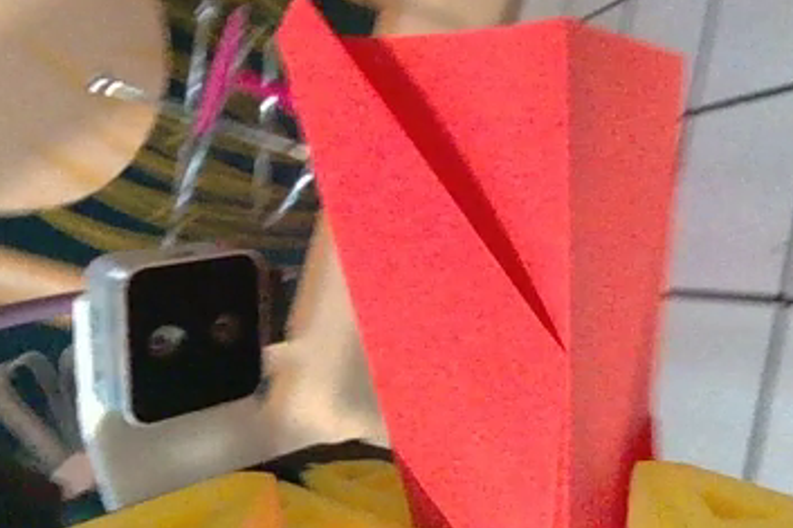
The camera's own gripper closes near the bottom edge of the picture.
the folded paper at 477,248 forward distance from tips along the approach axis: 0.077 m
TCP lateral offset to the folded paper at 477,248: Right 0.006 m
